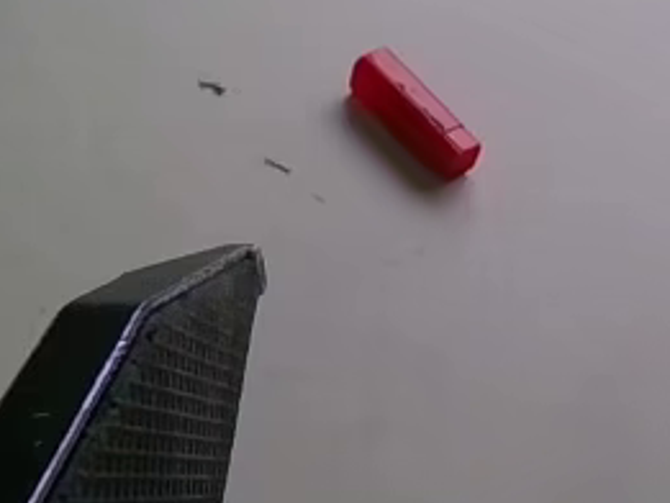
### Camera-to-spot at pixel [483, 460] range (m)? Just the number.
0.166

### what is distance between the spot at pixel [399, 201] and the spot at pixel [193, 165]
[m] Just the number.
0.041

### Could you tell me how far apart the spot at pixel [453, 175] and the spot at pixel [16, 473] really are (m)? Just the number.
0.153

### Is the spot at pixel [193, 165] nearer to the point the photo was taken from than the spot at pixel [16, 473]? Write 1 for yes and 0 for no.
0

### Is it the case that the spot at pixel [399, 201] lies farther from the camera than the spot at pixel [85, 360]? Write 1 for yes and 0 for no.
1

### Quick one: depth of the spot at pixel [383, 152] (m)? Just the number.
0.212

### How far does the spot at pixel [453, 175] lie from the point of view of this shot (m)? Just the number.
0.208

